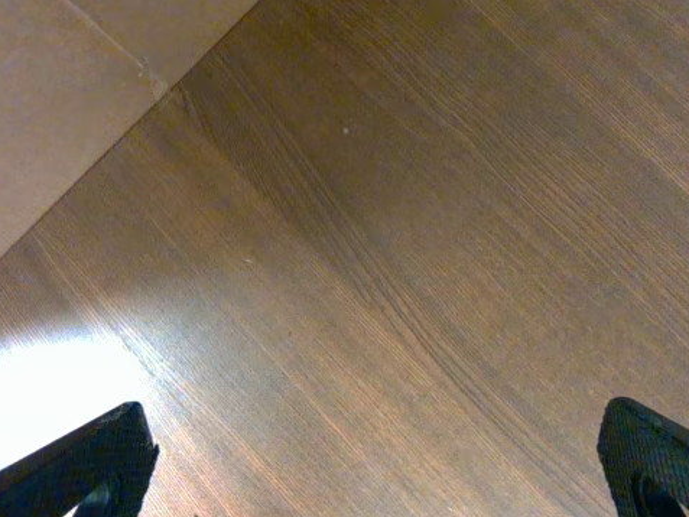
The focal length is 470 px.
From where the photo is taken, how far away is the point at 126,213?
1.630 feet

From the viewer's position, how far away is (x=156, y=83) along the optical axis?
1.610 feet

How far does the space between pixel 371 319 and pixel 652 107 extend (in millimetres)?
327

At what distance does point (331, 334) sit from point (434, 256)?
0.121 metres

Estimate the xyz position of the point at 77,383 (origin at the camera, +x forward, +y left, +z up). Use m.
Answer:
(0.487, 0.266, -0.125)

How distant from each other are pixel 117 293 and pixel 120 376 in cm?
8.2

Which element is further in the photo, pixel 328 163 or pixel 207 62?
pixel 207 62

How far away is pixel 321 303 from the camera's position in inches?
17.63

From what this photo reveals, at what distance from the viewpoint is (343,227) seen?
1.484 feet

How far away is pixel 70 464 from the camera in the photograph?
0.243ft

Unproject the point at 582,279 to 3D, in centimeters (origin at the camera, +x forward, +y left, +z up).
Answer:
(40.6, -21.5, -1.9)

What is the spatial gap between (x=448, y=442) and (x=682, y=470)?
0.372 m

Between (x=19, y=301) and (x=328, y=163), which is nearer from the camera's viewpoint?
(x=328, y=163)

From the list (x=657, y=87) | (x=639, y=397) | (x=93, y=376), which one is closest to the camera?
(x=639, y=397)

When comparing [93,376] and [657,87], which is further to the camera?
[93,376]

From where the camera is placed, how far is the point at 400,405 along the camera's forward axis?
0.424 metres

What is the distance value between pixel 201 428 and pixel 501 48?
466 mm

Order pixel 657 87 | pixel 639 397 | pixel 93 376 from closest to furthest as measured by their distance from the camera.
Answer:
1. pixel 639 397
2. pixel 657 87
3. pixel 93 376

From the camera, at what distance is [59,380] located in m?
0.490

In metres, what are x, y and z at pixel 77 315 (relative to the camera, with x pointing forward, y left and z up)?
(0.495, 0.270, -0.058)

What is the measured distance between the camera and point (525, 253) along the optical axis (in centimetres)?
41.8

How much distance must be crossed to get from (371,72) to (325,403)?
1.061ft

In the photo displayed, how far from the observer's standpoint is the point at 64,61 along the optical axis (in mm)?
420
